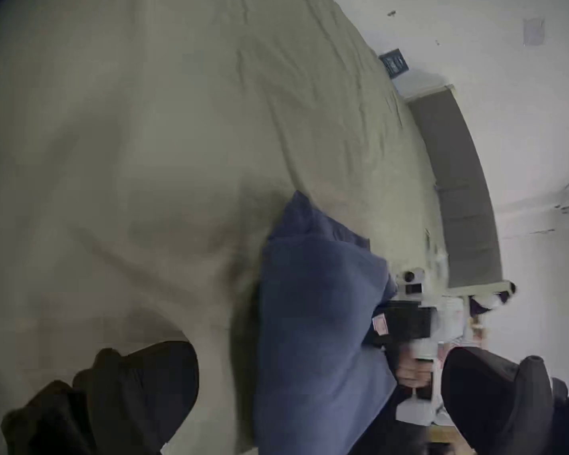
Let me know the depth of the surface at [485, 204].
743 mm
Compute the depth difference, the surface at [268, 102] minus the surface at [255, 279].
39 mm
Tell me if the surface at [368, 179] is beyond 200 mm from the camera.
yes
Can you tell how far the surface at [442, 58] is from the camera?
798 mm
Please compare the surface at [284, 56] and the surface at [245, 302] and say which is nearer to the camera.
the surface at [245, 302]
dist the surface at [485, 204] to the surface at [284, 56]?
1062 mm
